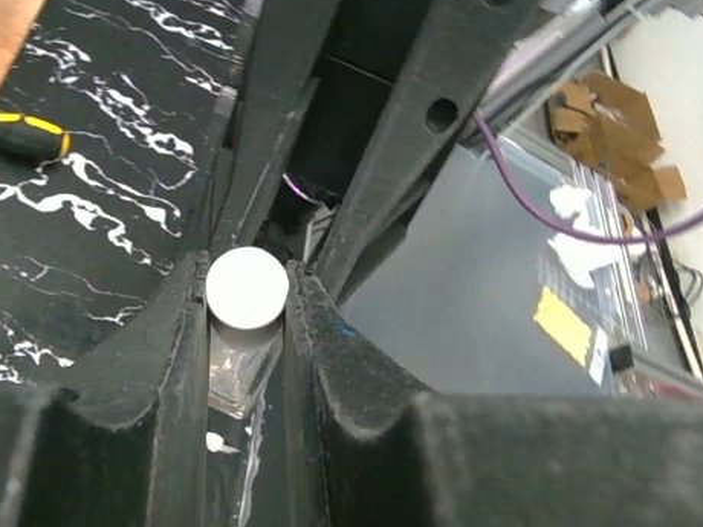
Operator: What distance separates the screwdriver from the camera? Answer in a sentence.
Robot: Its depth is about 50.2 centimetres.
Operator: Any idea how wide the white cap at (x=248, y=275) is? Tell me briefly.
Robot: The white cap at (x=248, y=275): about 1.5 centimetres.
